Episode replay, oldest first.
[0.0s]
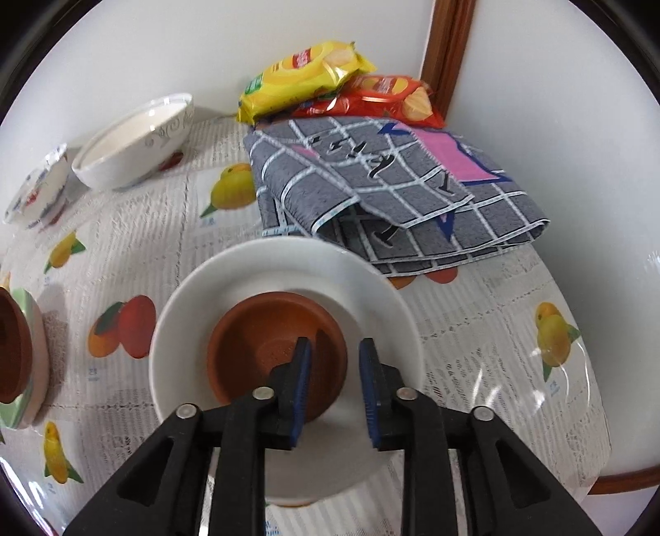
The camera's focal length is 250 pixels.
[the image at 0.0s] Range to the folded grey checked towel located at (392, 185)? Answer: 20.2 cm
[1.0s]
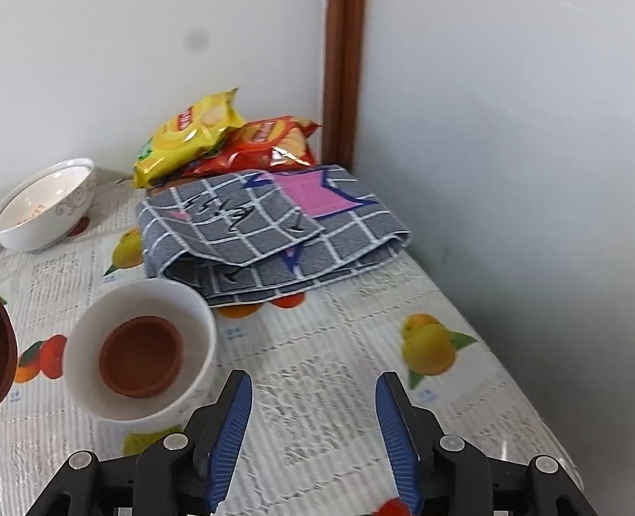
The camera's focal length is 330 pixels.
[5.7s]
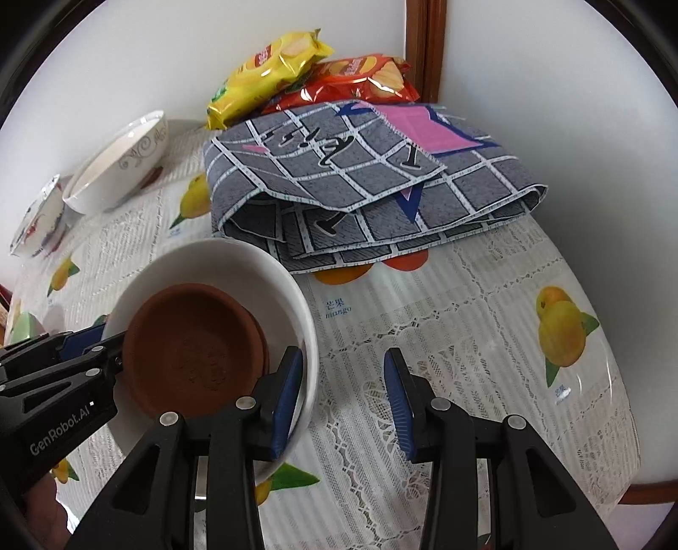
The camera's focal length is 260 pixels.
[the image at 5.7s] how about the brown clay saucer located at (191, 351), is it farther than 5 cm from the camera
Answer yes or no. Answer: yes
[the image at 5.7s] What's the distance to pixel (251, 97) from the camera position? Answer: 24.3 cm
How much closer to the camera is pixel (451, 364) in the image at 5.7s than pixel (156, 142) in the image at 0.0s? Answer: 5.6 cm
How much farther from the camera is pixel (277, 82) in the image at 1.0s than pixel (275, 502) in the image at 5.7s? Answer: 44.3 cm
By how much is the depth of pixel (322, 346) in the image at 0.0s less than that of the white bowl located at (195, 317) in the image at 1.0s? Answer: 10.5 cm
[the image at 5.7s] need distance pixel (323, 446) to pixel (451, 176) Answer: 20.7 cm
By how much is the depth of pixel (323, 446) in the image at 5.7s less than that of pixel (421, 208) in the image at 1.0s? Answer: 38.1 cm
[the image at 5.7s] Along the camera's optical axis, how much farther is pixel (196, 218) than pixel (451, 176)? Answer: 3.1 cm
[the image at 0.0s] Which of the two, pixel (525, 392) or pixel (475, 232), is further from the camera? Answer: pixel (475, 232)
